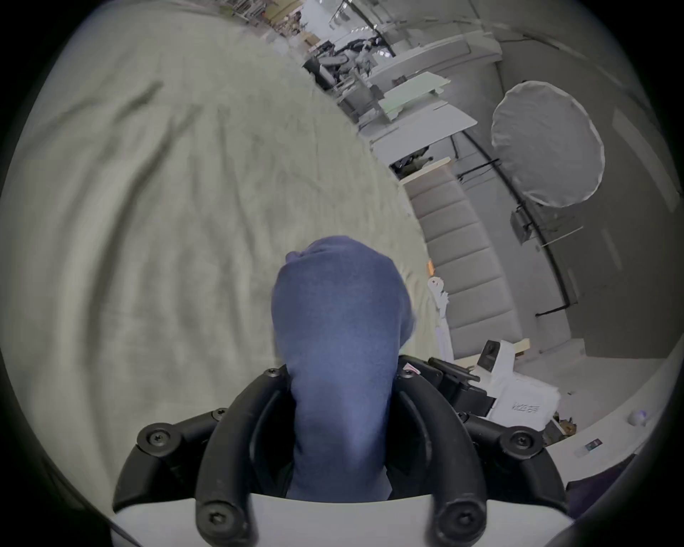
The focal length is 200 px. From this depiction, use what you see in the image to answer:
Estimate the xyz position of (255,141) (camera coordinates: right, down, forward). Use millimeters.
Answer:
(-108, -167, 204)

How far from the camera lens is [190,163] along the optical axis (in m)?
0.124

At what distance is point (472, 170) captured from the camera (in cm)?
135.3

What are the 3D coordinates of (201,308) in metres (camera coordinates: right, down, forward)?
(-0.094, 0.023, 0.114)

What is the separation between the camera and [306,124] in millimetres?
350

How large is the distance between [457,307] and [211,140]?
1046 millimetres

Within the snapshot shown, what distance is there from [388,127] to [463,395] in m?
4.066

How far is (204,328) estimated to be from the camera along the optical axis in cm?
11.1

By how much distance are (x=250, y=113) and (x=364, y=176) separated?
39.6 cm

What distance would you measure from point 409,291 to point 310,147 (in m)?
0.412

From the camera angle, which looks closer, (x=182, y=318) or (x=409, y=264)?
(x=182, y=318)

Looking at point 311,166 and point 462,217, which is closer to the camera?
point 311,166

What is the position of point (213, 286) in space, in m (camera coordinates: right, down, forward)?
(-0.092, 0.009, 0.126)

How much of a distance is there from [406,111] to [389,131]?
26.79 inches

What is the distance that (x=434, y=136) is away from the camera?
221.0cm

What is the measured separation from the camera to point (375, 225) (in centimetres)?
46.4

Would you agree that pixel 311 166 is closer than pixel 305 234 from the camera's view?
No

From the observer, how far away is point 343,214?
338 millimetres

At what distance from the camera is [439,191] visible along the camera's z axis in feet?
3.508

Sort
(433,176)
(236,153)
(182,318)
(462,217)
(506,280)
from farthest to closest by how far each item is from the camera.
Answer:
1. (433,176)
2. (462,217)
3. (506,280)
4. (236,153)
5. (182,318)

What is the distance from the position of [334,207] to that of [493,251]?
0.920 m

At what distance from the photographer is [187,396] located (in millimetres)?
84

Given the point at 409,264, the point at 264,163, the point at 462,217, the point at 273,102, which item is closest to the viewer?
the point at 264,163
